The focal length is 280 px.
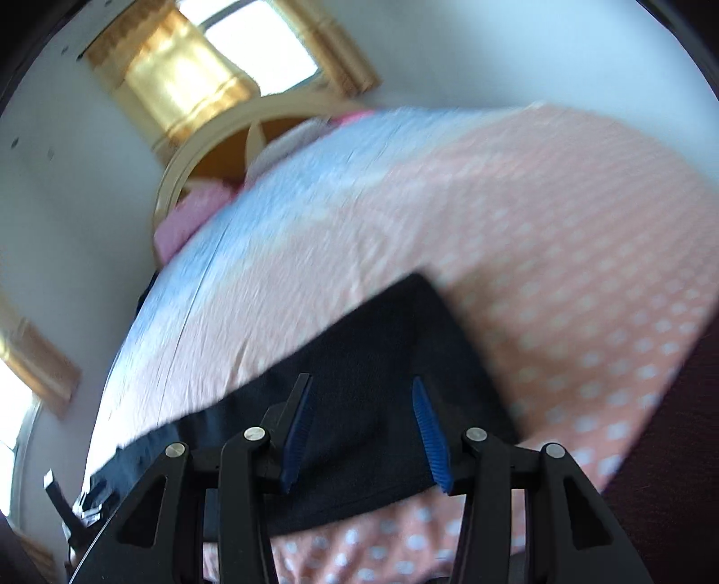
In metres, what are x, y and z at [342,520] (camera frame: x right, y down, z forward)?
(-0.013, 0.135, 0.139)

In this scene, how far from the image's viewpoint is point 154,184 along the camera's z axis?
1437mm

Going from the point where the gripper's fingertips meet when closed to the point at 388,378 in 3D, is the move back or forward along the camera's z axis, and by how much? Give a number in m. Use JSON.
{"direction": "forward", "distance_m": 0.049}

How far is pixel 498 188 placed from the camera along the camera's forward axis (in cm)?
23.5

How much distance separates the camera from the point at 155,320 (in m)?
0.682

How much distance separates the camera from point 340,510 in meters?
0.142

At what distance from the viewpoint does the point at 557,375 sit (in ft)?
0.411

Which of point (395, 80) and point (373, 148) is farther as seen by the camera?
point (395, 80)

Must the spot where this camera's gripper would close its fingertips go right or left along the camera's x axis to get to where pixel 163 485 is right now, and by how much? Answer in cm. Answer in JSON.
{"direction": "left", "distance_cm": 5.6}

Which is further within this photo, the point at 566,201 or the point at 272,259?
the point at 272,259

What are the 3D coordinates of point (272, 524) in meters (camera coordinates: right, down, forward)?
(-0.067, 0.161, 0.152)

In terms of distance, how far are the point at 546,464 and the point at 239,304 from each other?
0.408 meters

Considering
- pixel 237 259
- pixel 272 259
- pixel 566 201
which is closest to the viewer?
pixel 566 201

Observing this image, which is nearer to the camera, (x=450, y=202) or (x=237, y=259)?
(x=450, y=202)

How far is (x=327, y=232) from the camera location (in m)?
0.391

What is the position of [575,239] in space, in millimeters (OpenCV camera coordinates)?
(164, -54, 162)

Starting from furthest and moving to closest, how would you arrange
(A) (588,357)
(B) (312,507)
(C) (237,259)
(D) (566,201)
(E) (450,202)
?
(C) (237,259) → (E) (450,202) → (D) (566,201) → (B) (312,507) → (A) (588,357)

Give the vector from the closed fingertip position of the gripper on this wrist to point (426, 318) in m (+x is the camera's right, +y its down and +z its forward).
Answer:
(0.044, -0.030, 0.061)

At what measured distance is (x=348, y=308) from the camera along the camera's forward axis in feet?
0.773

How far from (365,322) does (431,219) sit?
0.128 m

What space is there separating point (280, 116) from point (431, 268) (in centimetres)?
181.5

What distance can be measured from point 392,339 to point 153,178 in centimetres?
218.9

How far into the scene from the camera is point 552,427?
0.369ft

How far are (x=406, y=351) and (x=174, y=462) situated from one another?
153 mm

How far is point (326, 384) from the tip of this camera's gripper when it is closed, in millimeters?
75

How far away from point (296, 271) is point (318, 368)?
180mm

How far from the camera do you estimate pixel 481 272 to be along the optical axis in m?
0.189
